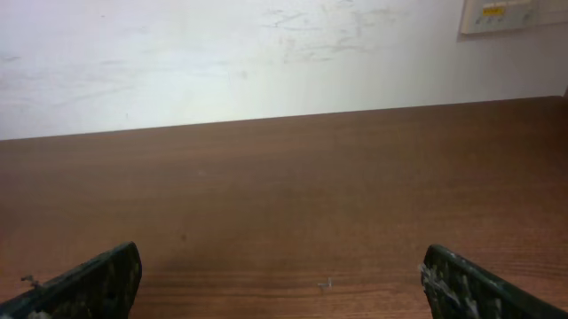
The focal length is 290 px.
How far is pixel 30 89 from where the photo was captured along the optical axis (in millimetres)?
593

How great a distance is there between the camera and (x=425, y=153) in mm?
452

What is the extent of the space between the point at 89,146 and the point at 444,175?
64.8 cm

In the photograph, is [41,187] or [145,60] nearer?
[41,187]

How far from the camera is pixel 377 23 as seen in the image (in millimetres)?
530

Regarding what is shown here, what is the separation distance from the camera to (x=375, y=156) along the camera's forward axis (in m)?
0.457

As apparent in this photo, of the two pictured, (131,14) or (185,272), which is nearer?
(185,272)

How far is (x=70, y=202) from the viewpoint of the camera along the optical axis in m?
0.421

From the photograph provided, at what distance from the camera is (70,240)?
35.2 centimetres

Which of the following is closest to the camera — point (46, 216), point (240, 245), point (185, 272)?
point (185, 272)

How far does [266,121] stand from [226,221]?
301 mm

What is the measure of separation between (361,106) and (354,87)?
0.047 meters

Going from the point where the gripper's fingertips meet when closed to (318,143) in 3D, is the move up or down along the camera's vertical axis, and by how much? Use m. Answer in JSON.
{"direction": "up", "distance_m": 0.060}

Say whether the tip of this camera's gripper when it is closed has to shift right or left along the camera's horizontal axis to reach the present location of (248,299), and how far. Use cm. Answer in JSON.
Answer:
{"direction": "left", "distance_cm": 3.1}

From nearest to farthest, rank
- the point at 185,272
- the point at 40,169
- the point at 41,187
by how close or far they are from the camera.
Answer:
the point at 185,272 < the point at 41,187 < the point at 40,169

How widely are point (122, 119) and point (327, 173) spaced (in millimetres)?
471

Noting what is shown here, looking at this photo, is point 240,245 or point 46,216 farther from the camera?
point 46,216

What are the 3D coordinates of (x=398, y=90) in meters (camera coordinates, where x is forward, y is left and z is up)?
(0.595, -0.241, 0.140)

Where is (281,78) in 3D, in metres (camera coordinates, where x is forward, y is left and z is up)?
(0.582, 0.000, 0.161)

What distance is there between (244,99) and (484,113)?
0.476 meters

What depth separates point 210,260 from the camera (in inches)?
12.06

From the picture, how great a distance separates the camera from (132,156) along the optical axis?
20.79 inches

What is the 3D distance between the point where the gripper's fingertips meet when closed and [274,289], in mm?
198

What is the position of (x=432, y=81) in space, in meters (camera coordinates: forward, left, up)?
(0.585, -0.308, 0.156)

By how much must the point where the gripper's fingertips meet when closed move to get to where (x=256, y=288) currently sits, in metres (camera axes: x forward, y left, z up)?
(0.178, 0.023, -0.089)

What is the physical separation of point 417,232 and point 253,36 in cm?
43.5

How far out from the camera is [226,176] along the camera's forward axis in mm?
443
